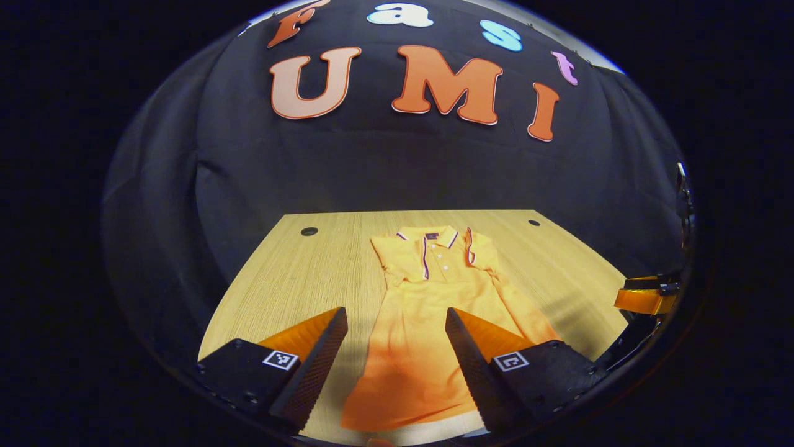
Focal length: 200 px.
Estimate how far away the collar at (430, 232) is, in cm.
56.1
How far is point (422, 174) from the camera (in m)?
0.621
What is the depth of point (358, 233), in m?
0.543
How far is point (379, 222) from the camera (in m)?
0.610
